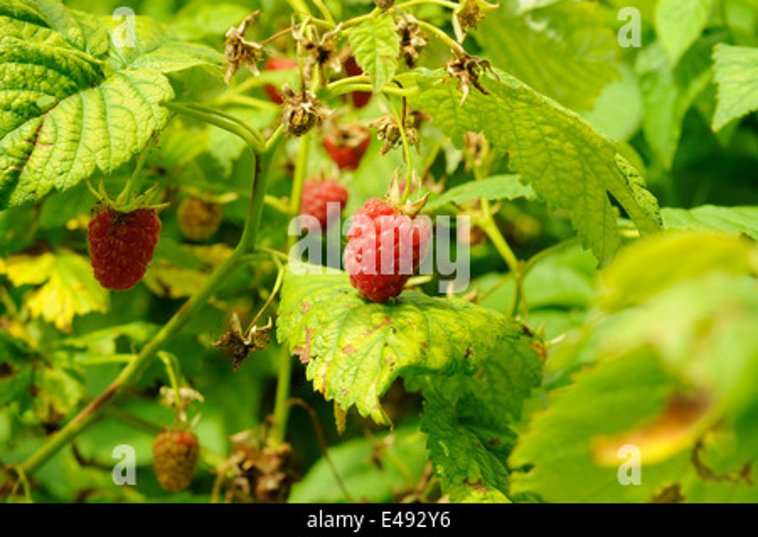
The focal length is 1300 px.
> How wide does the ripe red raspberry at (x=384, y=249) measure?
1.7 cm
> Let me know the length of the withered brown bud at (x=241, y=49).
1.6 cm
> Calculate the distance from the withered brown bud at (x=241, y=49) to the large veined leaf at (x=384, y=337).
(A) 14.5 cm
(B) 7.2 cm
B
